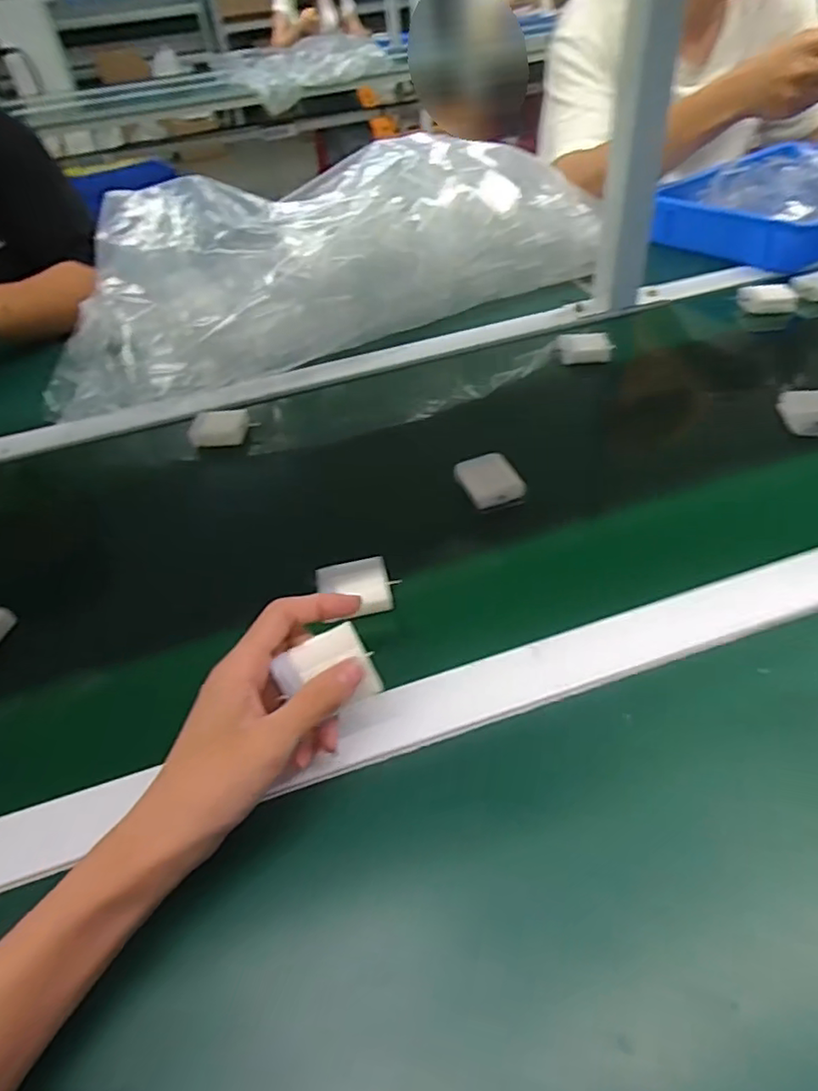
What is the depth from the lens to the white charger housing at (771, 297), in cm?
71.0
